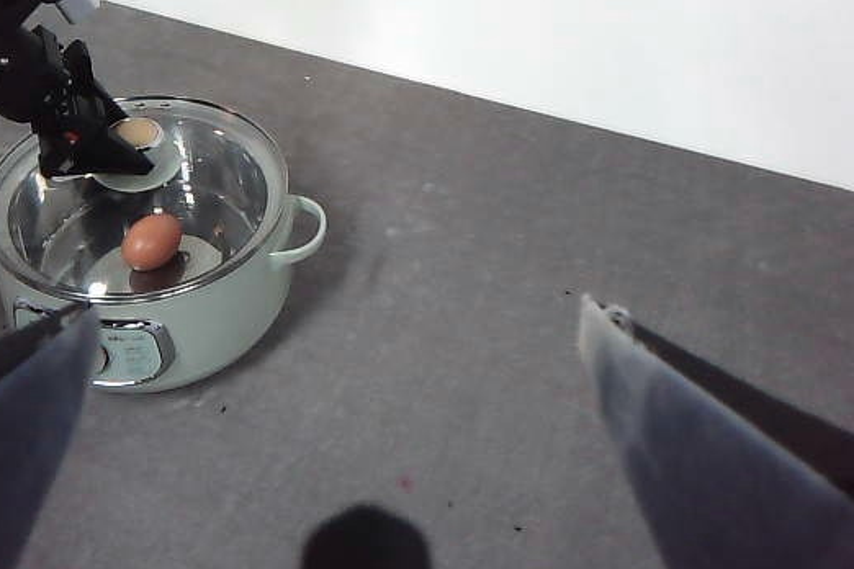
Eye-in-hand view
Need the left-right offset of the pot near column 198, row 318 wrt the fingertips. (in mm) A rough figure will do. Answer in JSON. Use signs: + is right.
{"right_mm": -116}
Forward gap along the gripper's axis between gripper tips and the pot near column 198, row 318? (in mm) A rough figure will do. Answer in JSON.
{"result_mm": 357}
